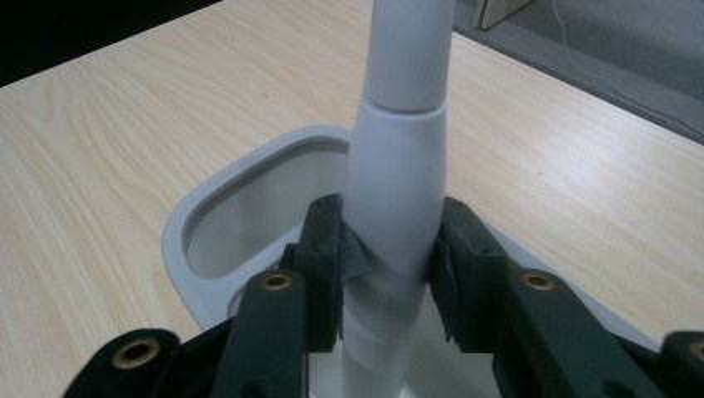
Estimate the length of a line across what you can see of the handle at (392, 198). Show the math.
True span ≈ 2.4 cm
Endpoints: (342, 196), (442, 201)
Span in pixels = sqrt((442 - 342)^2 + (201 - 196)^2) = 100 px
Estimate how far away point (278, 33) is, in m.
0.378
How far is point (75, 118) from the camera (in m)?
0.306
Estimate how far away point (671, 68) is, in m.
1.273
